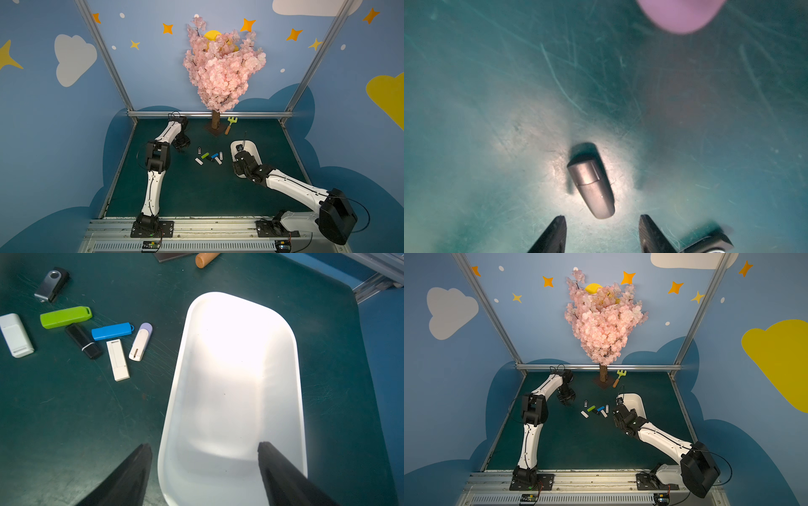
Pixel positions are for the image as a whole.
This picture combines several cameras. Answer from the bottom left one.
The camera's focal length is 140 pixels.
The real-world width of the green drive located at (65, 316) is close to 2.2 centimetres.
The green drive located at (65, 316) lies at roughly 20.6 centimetres from the camera.
